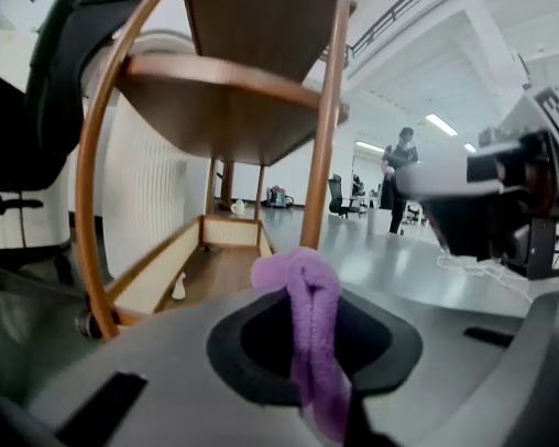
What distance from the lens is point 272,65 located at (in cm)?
29.9

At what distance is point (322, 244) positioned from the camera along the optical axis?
1148mm

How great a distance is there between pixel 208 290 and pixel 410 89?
3695 mm

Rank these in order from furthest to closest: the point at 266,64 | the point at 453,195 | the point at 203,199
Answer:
the point at 203,199 > the point at 266,64 > the point at 453,195

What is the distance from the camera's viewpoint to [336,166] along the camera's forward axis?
357.8 centimetres

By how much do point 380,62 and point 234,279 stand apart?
9.343ft

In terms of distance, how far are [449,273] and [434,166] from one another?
3.351ft

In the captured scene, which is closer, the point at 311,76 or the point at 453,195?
the point at 453,195

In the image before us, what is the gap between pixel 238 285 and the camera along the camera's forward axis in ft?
1.711

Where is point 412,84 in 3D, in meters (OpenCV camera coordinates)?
(2.104, -2.276, 1.618)

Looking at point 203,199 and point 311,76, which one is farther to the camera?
point 311,76

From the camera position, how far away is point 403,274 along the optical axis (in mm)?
676

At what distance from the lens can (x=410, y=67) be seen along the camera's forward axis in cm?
131.0

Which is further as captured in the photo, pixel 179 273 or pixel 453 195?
pixel 179 273

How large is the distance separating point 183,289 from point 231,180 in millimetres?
1862

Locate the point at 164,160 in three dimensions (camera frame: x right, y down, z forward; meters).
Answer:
(-0.341, -0.173, 0.427)

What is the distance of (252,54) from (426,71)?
2.969 m

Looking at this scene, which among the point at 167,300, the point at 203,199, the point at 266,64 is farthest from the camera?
the point at 203,199

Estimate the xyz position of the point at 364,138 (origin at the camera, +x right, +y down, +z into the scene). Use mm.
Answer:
(2433, -2477, 4016)

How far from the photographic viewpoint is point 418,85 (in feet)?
5.164

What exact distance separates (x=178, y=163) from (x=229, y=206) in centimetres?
169.4

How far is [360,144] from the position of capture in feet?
13.644

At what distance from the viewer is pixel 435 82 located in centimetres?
133.1
